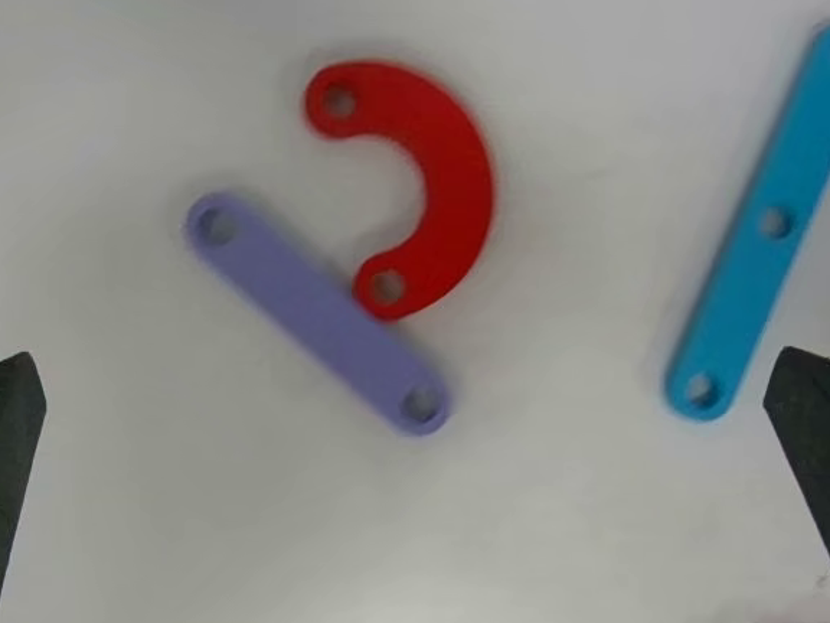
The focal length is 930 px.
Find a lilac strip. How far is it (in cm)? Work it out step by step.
Position in the image: (319, 315)
Endpoints: (194, 203), (445, 419)
Apparent size = √((445 - 194)² + (419 - 203)²) = 331 px
Physical size ≈ 8.8 cm
Distance from the camera = focal length × physical size / apparent size = 930 × 8.8 / 331 = 24.7 cm
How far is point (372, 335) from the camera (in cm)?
24.8
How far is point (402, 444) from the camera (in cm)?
25.8
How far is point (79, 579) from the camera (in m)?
0.255
